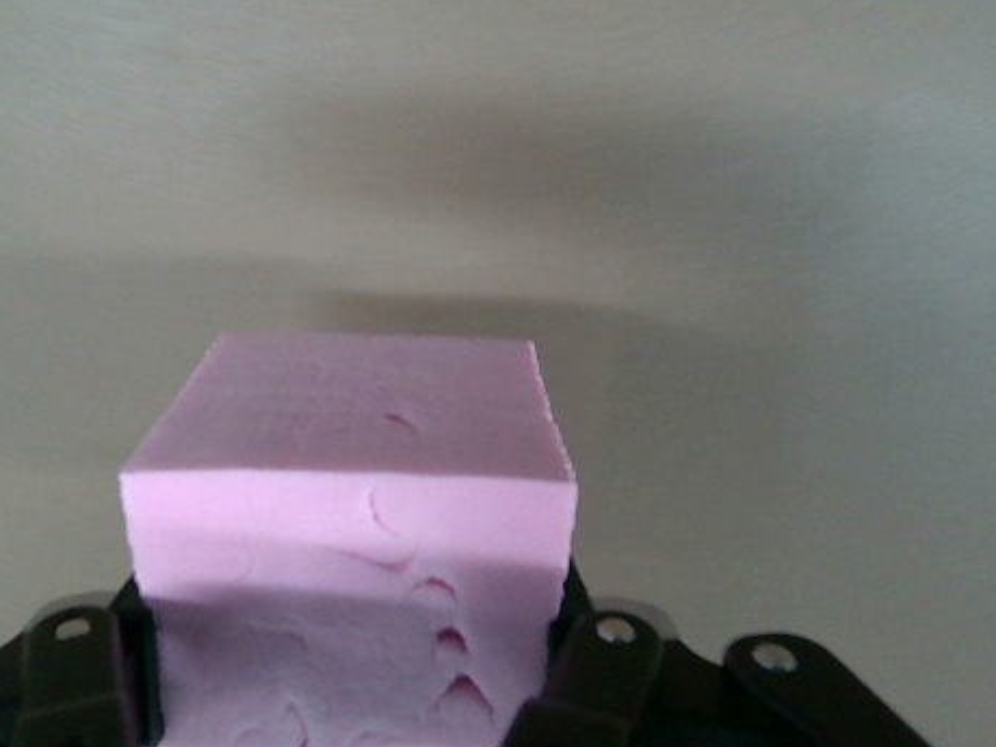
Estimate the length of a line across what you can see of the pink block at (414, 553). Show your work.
True size ≈ 6.1 cm
Edges: (133, 553), (568, 553)
Apparent size = 568 - 133 = 435 px
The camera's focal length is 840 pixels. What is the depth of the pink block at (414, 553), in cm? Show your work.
Depth = focal length * true size / apparent size = 840 * 6.1 / 435 = 11.8 cm
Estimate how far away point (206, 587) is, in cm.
11.8
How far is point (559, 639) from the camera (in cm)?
12.0
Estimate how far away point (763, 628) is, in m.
0.255
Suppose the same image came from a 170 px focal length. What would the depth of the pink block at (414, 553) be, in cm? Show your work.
Depth = focal length * true size / apparent size = 170 * 6.1 / 435 = 2.4 cm
